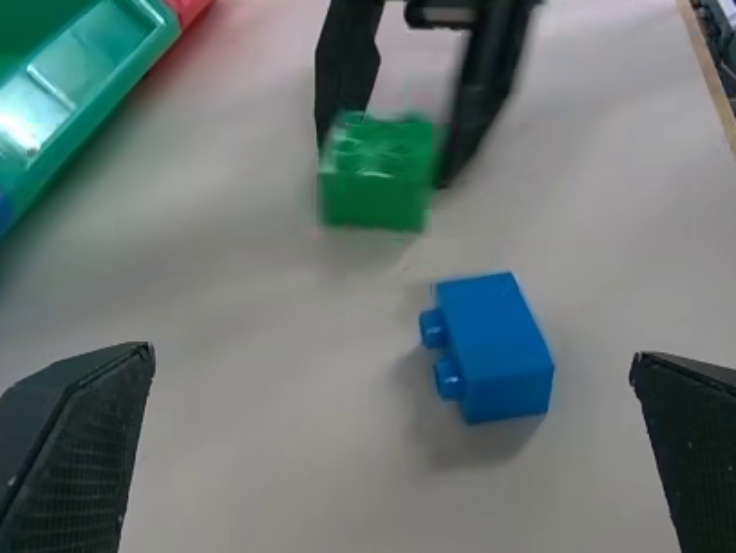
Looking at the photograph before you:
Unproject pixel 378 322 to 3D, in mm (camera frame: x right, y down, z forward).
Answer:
(3, 12, 187)

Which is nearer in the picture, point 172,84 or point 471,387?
point 471,387

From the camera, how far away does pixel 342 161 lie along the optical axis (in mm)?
209

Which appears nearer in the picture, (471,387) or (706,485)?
(706,485)

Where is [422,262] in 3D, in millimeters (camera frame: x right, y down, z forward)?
(15, -4, 204)

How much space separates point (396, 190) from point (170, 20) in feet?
0.405

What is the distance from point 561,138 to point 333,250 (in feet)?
0.298

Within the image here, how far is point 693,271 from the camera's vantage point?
0.635ft

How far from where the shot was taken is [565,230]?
210 mm

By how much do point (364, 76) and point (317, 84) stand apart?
2.1 centimetres

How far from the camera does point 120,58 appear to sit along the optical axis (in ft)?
0.807

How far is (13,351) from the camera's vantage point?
0.187m

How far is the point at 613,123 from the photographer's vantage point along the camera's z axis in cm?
25.0

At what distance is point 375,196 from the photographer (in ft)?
0.684

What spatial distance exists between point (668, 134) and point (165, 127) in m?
0.180

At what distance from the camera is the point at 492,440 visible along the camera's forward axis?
15.6cm

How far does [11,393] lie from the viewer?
76 millimetres

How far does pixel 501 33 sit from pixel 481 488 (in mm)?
144

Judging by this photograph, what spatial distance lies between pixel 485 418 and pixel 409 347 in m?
0.030

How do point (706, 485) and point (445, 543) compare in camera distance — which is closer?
point (706, 485)

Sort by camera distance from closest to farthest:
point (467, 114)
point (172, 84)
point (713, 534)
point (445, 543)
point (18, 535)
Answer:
point (18, 535)
point (713, 534)
point (445, 543)
point (467, 114)
point (172, 84)

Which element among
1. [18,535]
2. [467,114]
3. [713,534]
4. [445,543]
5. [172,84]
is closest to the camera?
[18,535]

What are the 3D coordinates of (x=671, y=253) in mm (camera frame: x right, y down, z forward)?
(84, -6, 200)
